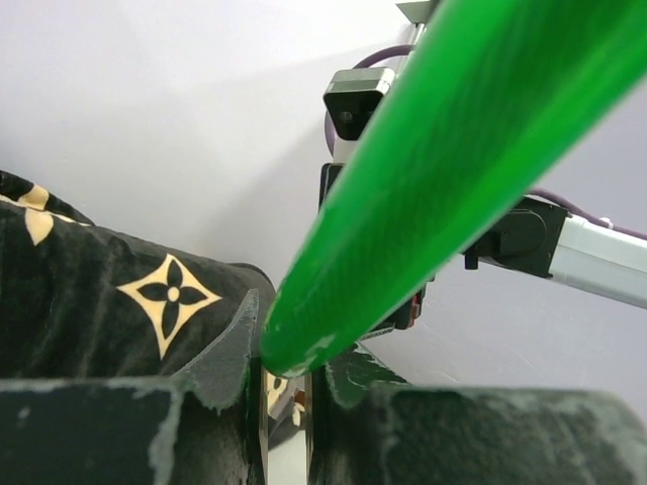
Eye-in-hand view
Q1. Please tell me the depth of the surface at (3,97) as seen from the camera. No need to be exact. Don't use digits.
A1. Twenty-two inches.

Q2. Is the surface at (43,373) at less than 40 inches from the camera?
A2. Yep.

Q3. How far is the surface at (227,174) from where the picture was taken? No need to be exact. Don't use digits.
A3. Thirty-three inches.

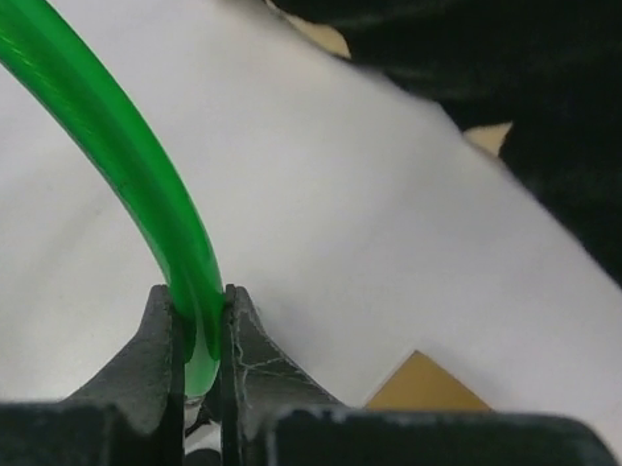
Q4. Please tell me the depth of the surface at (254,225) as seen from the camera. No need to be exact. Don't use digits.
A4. Fourteen inches.

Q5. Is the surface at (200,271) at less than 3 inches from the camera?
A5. Nope.

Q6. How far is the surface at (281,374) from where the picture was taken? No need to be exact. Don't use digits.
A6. Three inches.

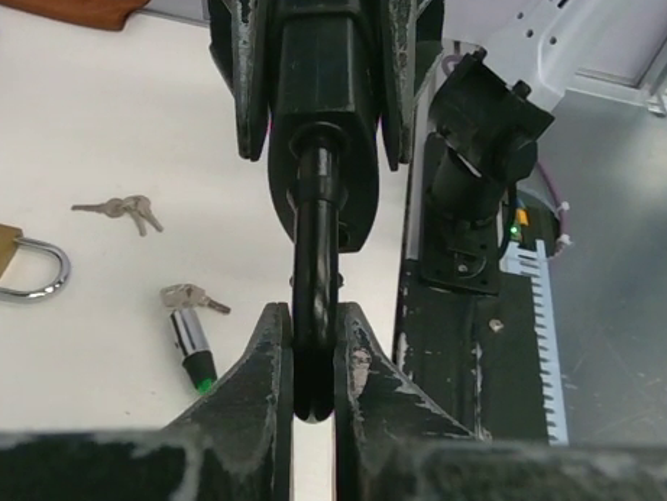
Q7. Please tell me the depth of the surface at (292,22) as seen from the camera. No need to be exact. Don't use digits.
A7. Six inches.

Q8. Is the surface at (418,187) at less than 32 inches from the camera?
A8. Yep.

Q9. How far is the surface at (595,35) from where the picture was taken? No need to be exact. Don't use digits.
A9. Eighteen inches.

